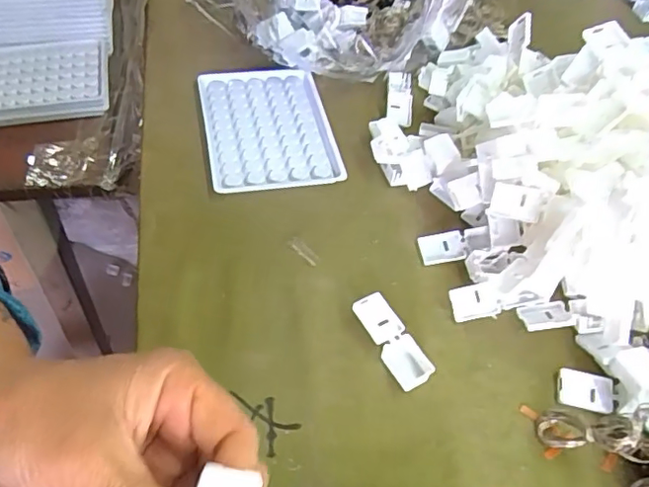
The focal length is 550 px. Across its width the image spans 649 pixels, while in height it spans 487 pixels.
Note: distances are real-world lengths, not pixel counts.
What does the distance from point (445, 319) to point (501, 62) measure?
0.19 m

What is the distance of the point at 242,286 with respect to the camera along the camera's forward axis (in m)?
0.34

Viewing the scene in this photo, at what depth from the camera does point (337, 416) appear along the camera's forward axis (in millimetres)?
300

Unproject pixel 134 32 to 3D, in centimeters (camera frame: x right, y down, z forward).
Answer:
(-18.0, -19.9, 50.3)

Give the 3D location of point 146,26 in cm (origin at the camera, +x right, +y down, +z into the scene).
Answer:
(-16.4, -20.0, 49.1)

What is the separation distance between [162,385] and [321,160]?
0.765ft

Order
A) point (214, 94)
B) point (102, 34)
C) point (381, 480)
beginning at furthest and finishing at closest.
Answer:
point (102, 34)
point (214, 94)
point (381, 480)

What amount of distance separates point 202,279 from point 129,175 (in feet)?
0.52

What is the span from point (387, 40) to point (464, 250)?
0.18 metres

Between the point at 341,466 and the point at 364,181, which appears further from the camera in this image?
the point at 364,181

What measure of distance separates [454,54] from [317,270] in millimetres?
244

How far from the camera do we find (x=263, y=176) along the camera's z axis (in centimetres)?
38.9

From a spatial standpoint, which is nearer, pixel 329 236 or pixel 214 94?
pixel 329 236

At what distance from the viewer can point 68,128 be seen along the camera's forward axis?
1.487 feet

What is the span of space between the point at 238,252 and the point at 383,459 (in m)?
0.15

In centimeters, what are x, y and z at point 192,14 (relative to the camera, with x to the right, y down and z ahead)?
(-12.5, -21.4, 50.4)

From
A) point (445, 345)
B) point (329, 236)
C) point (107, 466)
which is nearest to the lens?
point (107, 466)

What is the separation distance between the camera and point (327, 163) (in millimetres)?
401

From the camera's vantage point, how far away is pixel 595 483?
29.8cm

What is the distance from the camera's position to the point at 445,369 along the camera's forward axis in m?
0.32

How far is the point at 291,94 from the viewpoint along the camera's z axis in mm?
445

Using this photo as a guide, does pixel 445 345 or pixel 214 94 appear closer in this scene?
pixel 445 345

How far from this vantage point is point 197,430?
0.682 ft
